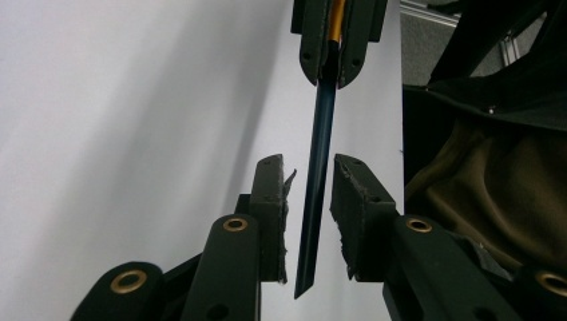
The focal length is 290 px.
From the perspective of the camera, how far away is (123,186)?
180 millimetres

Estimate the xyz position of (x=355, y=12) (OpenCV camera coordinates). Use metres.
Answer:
(0.026, -0.052, 0.102)

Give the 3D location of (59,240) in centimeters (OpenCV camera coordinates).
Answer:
(-12.7, 4.6, 16.4)

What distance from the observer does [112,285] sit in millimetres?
55

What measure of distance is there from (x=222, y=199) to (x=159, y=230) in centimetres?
4.1

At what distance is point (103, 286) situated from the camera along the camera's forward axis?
5.5 centimetres

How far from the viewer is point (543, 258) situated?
23.0 centimetres

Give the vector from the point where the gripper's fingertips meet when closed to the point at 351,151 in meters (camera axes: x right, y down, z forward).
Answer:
(0.040, -0.013, 0.100)

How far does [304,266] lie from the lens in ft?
0.372

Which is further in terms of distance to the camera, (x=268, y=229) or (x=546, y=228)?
(x=546, y=228)

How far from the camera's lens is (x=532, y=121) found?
0.880 feet

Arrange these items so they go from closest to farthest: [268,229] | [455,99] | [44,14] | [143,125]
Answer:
[268,229] < [143,125] < [44,14] < [455,99]

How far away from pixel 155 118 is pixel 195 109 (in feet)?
0.092

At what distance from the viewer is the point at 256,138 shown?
20.6 centimetres

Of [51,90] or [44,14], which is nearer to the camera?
[51,90]

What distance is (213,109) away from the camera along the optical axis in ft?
0.690

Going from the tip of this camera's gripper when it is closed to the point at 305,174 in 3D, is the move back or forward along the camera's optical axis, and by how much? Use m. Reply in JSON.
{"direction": "forward", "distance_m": 0.088}

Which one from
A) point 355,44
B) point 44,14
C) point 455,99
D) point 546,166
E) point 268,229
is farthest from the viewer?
point 455,99

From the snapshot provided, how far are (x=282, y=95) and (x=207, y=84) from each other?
5.7 cm

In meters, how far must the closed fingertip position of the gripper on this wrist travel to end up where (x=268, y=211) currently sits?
0.039

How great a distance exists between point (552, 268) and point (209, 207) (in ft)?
0.874

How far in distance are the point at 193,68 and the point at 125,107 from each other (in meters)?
0.057

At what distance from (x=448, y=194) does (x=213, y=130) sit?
243 mm

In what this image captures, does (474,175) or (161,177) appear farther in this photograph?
(474,175)

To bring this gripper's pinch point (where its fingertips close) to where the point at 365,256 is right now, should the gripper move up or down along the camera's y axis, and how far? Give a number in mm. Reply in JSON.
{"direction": "down", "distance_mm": 19}

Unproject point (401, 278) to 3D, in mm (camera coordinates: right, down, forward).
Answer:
(28, 28, 68)

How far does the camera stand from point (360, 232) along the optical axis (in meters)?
0.076
